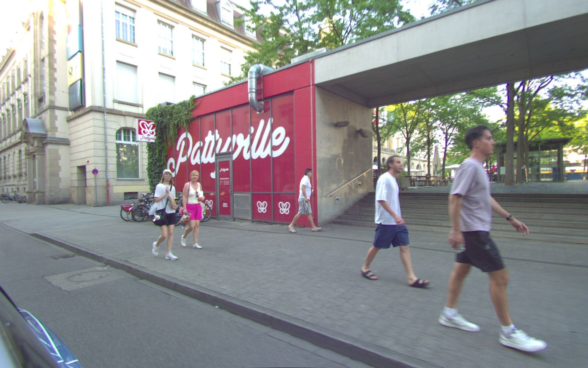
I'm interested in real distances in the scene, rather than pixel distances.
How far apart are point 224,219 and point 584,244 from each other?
1019 centimetres

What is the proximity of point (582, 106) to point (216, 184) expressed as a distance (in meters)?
28.3

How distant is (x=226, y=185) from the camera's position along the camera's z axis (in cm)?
1191

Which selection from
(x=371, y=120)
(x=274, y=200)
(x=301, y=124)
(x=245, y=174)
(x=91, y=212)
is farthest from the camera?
(x=91, y=212)

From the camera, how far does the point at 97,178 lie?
22829mm

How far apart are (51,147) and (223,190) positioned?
2183 cm

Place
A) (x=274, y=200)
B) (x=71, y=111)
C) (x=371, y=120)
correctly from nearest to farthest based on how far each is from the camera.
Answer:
(x=274, y=200) → (x=371, y=120) → (x=71, y=111)

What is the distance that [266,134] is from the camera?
1050 centimetres

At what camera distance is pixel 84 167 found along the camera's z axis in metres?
25.1

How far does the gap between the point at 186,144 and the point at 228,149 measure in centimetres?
284

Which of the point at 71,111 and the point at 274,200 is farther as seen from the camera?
the point at 71,111

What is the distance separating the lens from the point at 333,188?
384 inches

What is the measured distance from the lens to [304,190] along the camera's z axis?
27.6ft

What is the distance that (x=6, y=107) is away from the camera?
40708 mm

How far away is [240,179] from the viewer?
11379 mm

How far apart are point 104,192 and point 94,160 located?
94.6 inches

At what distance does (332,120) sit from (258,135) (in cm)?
264

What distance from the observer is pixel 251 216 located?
432 inches

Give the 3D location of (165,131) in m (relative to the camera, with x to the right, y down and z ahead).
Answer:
(-5.87, -2.37, 14.51)

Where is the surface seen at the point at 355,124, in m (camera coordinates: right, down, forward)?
(2.39, -2.05, 11.06)

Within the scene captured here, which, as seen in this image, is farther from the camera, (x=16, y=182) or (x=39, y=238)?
(x=16, y=182)

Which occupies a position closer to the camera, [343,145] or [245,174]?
[343,145]

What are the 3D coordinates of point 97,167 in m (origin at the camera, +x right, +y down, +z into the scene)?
(-14.34, -1.12, 22.82)
